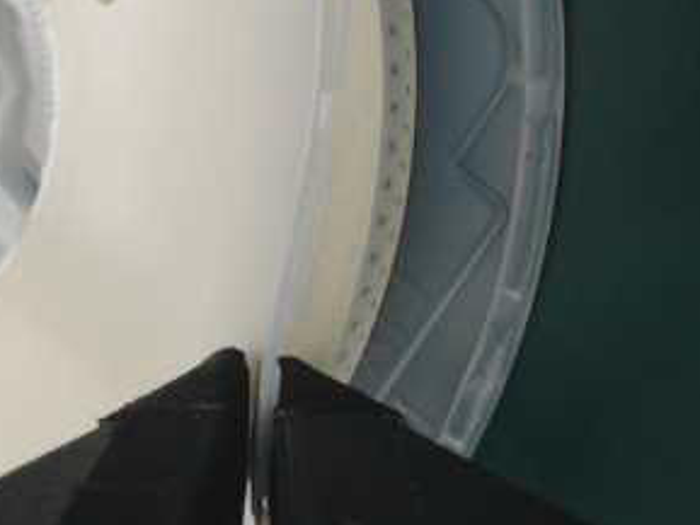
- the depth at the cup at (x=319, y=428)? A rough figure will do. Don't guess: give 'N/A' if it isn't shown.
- N/A
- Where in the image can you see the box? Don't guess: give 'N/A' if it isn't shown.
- N/A
- I'd like the distance from the camera to pixel (x=604, y=83). A rough figure will do.
- 17 centimeters
- how much further back is pixel (x=228, y=165) compared to pixel (x=698, y=117)
A rough figure will do.
- 3 centimeters
